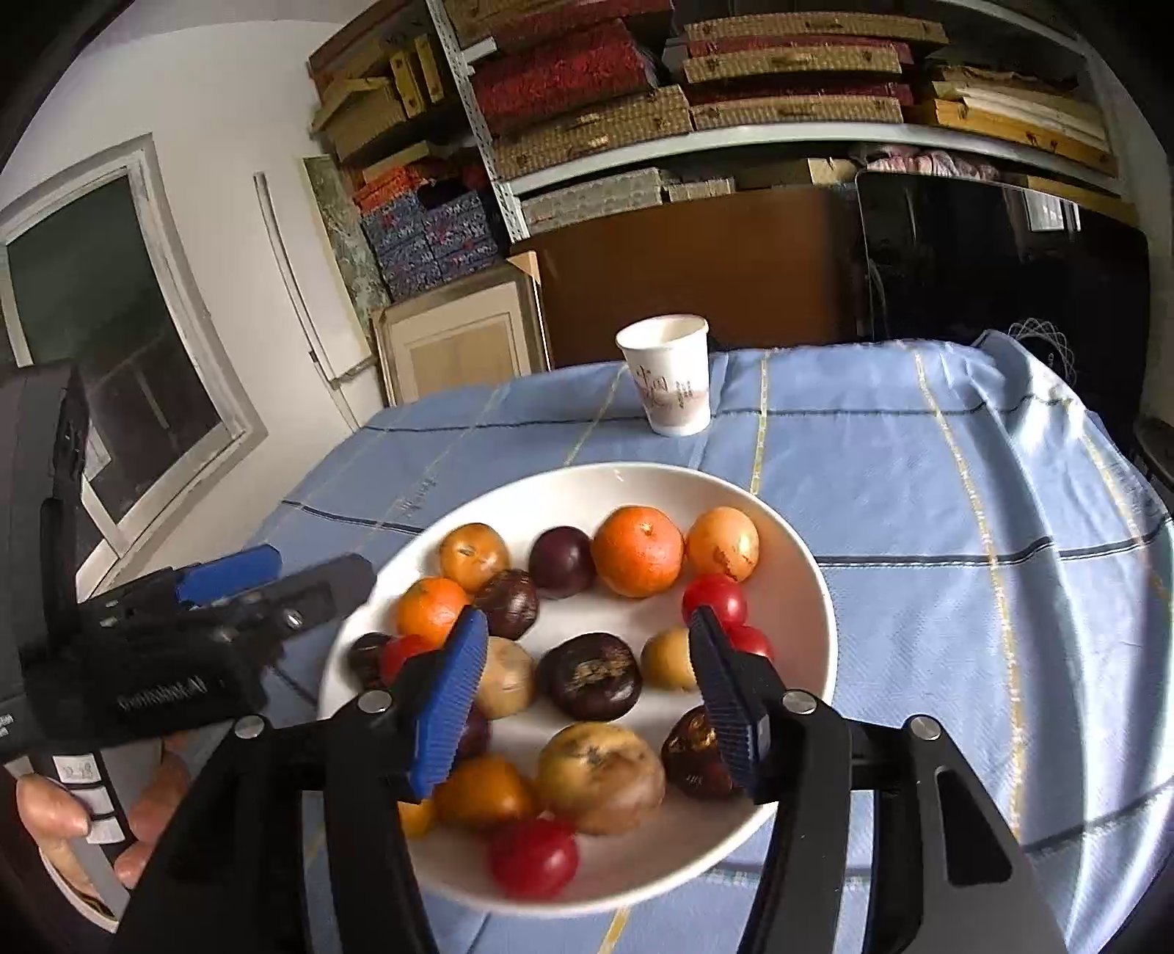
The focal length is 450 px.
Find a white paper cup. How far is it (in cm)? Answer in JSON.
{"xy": [666, 352], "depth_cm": 31.2}
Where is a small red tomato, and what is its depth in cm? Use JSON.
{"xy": [536, 853], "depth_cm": 10.7}
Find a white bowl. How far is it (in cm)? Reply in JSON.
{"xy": [687, 836], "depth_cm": 11.9}
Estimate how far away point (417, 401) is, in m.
0.607
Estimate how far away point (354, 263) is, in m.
1.280
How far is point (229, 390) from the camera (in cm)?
102.0
